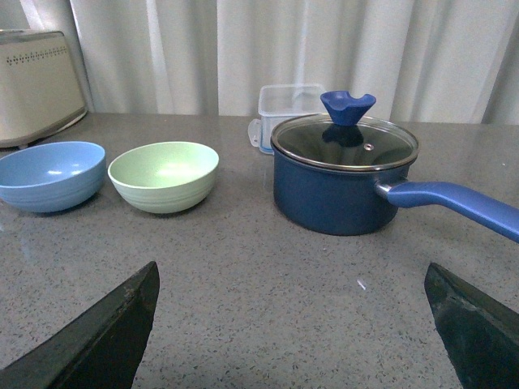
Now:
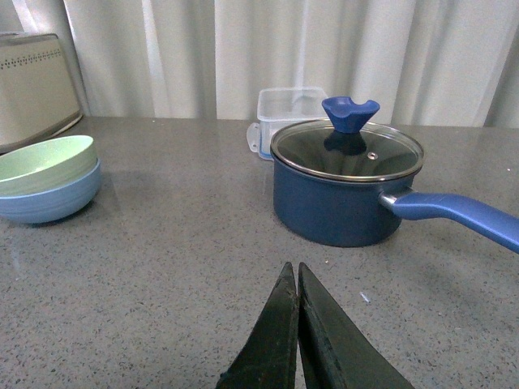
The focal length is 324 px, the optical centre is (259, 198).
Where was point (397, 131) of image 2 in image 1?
[394, 125]
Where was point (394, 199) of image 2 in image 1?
[389, 188]
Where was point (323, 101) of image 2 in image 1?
[322, 95]
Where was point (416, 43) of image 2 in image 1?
[414, 41]
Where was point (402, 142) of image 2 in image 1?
[398, 135]
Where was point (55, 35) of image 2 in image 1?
[61, 32]
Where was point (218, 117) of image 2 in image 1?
[220, 113]
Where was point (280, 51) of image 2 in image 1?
[281, 49]
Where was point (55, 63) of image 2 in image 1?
[61, 60]
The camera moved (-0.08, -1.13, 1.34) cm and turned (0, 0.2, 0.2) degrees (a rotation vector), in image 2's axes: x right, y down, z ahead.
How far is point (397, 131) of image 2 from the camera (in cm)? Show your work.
Match in image 1: (394, 125)
Lens distortion: small
With the camera's turn undone = (394, 125) rotated by (0, -0.2, -0.2) degrees = (392, 125)
Parallax in y = 125 − 131 = -6 px, too small to triangulate
Estimated depth ≈ 38.7 cm
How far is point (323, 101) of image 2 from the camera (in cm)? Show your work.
Match in image 1: (322, 95)
Lens distortion: small
With the camera's turn undone = (322, 95) rotated by (0, -0.2, -0.2) degrees = (320, 95)
Parallax in y = 95 − 101 = -6 px, too small to triangulate
Estimated depth ≈ 35.2 cm
